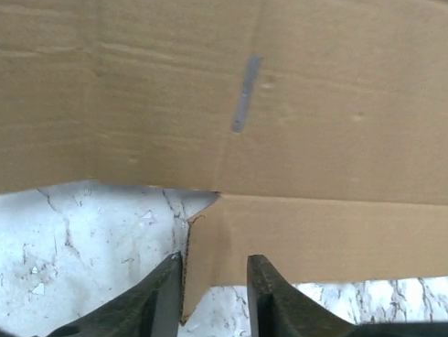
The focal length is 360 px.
distance left right from fingers to the cardboard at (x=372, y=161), in inches? Number only. Use signs: + is right. +3.0
Looking down the gripper's axis, how far ahead of the tips is the cardboard, in inches? Number only. 1.9
